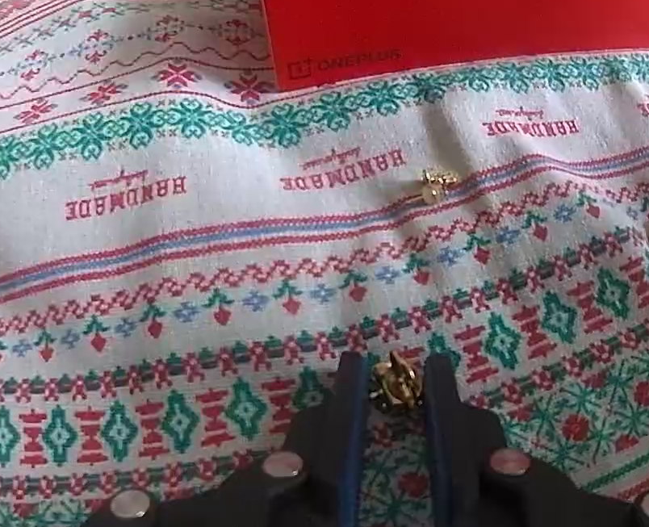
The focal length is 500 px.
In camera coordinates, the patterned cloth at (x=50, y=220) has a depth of 13.7 cm.
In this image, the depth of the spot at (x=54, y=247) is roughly 13.5 cm.
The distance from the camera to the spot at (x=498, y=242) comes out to 13.6 cm.
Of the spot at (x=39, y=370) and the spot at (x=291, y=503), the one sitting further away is the spot at (x=39, y=370).
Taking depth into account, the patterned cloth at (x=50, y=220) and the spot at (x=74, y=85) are 6.0 cm apart.
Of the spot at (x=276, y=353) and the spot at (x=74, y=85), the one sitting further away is the spot at (x=74, y=85).
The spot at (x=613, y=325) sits 11.7 cm from the camera.
